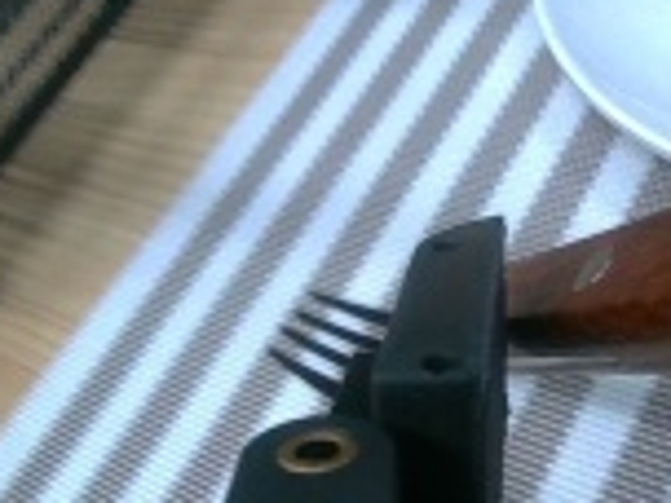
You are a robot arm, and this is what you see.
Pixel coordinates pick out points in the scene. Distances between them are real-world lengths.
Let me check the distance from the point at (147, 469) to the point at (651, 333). Roughly 16.8 centimetres.
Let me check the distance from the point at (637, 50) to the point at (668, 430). Roughly 9.0 centimetres.
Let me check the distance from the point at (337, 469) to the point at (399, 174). Roughly 17.3 centimetres.
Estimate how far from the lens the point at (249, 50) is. It's roughly 30.4 centimetres from the lens.
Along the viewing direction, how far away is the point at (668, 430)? 16.6 centimetres, roughly.
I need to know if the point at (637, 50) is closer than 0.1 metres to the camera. No
